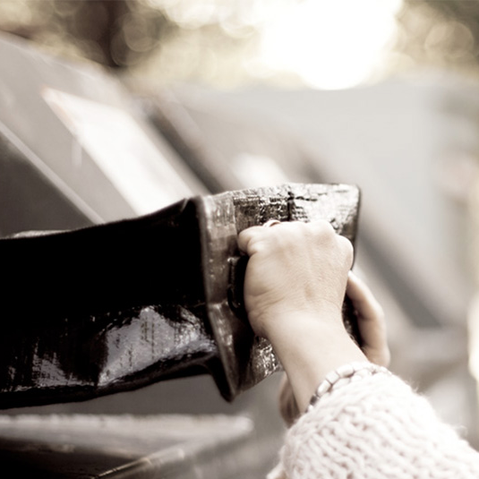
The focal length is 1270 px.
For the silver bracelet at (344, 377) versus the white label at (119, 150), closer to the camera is the silver bracelet.
